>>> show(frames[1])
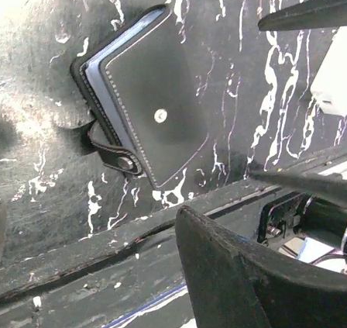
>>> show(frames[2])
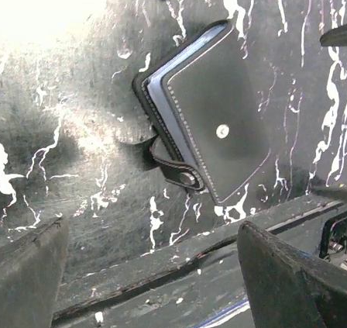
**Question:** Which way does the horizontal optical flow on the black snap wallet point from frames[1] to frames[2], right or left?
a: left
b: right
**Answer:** b

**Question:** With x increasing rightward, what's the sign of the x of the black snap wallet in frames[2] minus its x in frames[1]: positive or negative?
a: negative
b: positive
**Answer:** b

